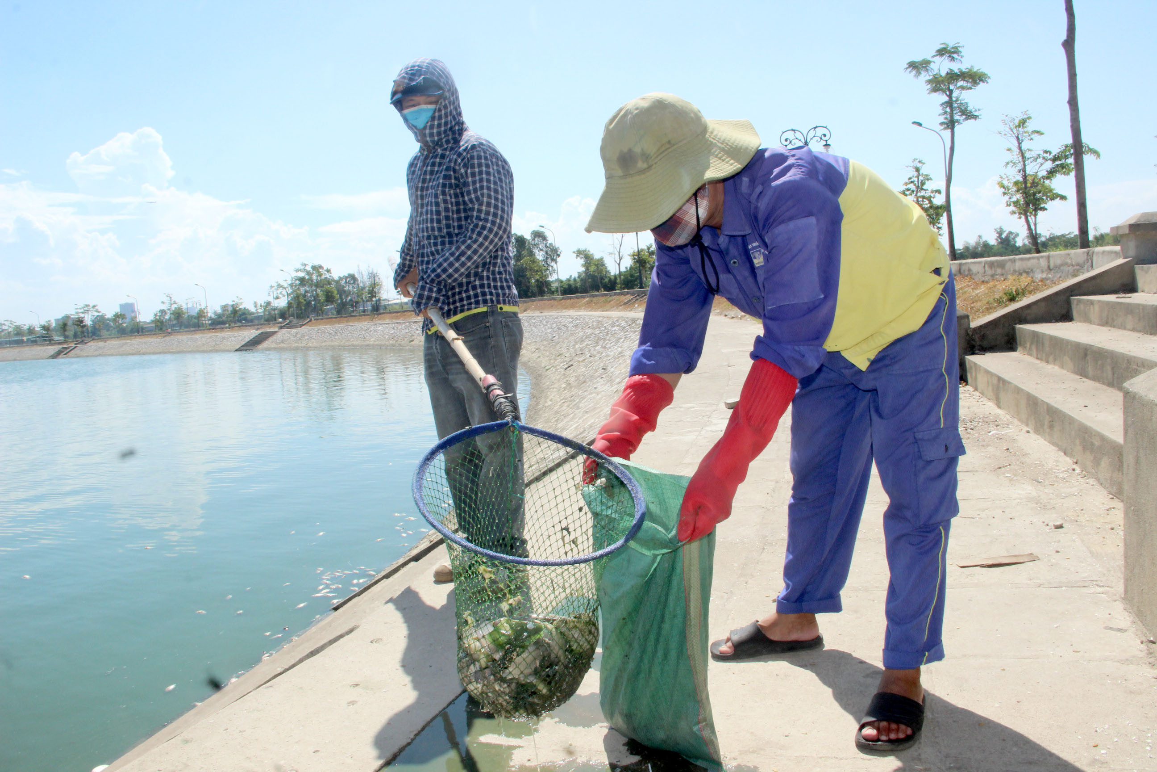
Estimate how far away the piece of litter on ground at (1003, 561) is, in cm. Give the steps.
Edges: (959, 566), (1038, 556)
True size ~ 31.4 cm
Size in pixels = sqrt((1038 - 959)**2 + (566 - 556)**2) = 80 px
Focal length ~ 720 px
Depth = focal length * true size / size in pixels = 720 * 31.4 / 80 = 282.6 cm
